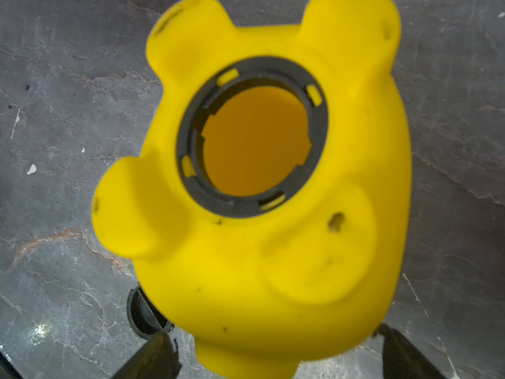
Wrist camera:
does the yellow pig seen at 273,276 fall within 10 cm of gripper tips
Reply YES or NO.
YES.
